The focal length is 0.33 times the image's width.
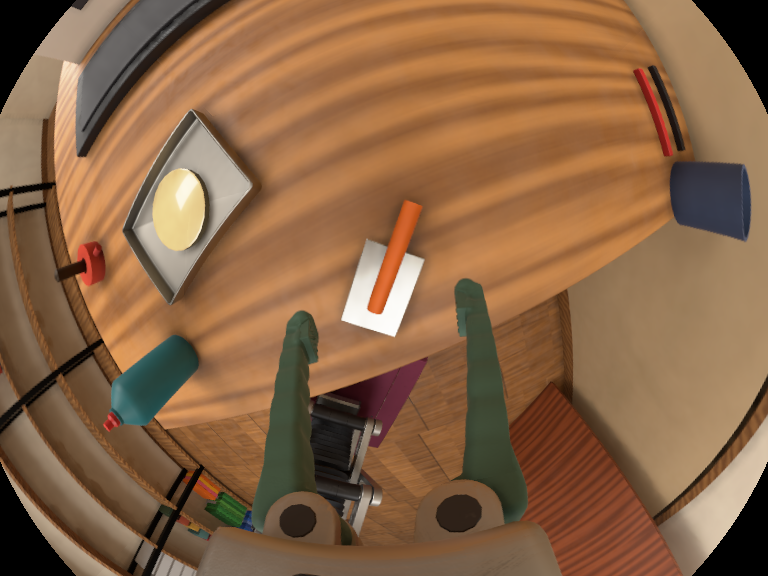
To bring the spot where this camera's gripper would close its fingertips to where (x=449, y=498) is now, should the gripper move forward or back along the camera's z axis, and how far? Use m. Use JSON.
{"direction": "back", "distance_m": 0.134}

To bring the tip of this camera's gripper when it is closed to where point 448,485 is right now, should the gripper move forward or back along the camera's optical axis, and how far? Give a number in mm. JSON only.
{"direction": "back", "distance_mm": 130}

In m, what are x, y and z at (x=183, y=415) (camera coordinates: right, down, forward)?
(-0.352, 0.224, 0.307)

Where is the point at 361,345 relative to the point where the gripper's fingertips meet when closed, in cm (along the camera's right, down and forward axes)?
(-2.3, 4.3, 8.3)

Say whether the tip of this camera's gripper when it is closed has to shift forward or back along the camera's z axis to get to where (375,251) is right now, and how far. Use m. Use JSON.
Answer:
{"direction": "forward", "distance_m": 0.047}

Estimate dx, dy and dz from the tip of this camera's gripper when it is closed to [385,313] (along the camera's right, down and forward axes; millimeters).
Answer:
(1, 8, 62)

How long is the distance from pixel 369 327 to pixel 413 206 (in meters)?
0.117

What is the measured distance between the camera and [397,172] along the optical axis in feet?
0.672

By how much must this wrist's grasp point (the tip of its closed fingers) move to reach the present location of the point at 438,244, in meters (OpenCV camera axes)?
(0.049, -0.055, 0.051)

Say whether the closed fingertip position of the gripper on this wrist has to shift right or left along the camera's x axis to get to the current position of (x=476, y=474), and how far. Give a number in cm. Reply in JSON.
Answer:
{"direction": "right", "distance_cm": 2.1}

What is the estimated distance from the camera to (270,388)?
276mm

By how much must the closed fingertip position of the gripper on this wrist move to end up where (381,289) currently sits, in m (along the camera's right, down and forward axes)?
(-0.002, -0.014, 0.047)

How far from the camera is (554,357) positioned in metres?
1.134

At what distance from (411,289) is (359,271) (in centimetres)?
5.0

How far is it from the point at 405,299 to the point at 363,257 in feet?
0.177

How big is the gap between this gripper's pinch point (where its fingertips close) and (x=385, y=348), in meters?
0.096

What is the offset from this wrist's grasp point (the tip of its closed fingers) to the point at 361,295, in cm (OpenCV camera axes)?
(-2.1, -0.9, 5.7)

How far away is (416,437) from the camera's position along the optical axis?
4.223ft

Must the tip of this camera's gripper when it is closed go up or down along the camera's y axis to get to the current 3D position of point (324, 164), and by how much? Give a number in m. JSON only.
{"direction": "up", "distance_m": 0.125}

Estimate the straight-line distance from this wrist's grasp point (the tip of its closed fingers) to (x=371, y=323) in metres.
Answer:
0.068
